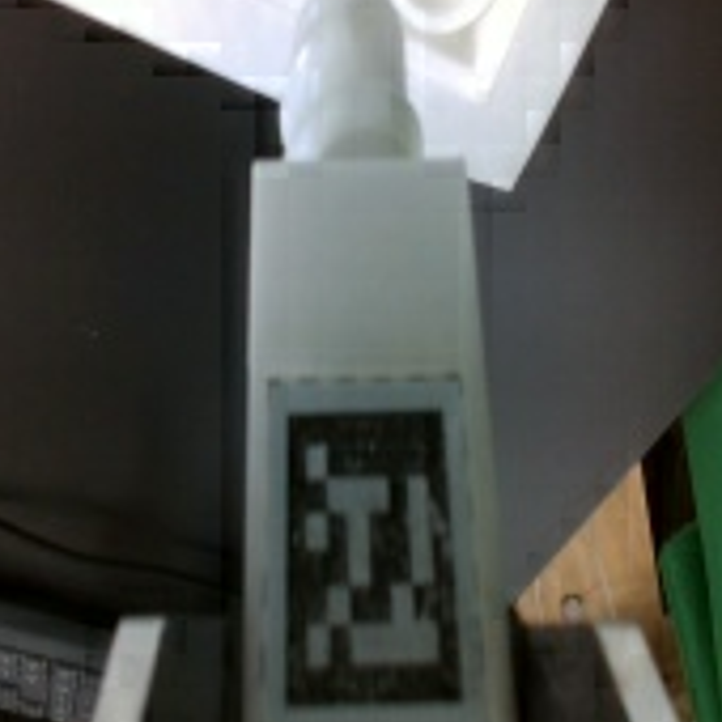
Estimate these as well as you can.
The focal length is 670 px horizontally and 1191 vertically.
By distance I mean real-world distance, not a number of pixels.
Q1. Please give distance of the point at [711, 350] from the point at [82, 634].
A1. The straight-line distance between the point at [711, 350] and the point at [82, 634] is 40.9 cm.

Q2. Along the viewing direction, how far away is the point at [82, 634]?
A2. The range from the camera to the point at [82, 634] is 47.8 cm.

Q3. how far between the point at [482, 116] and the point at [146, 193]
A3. Taking depth into account, the point at [482, 116] and the point at [146, 193] are 13.9 cm apart.

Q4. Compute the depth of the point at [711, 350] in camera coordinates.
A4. From the lens, the point at [711, 350] is about 31.9 cm away.

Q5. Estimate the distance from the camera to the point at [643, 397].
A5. The depth of the point at [643, 397] is 33.8 cm.

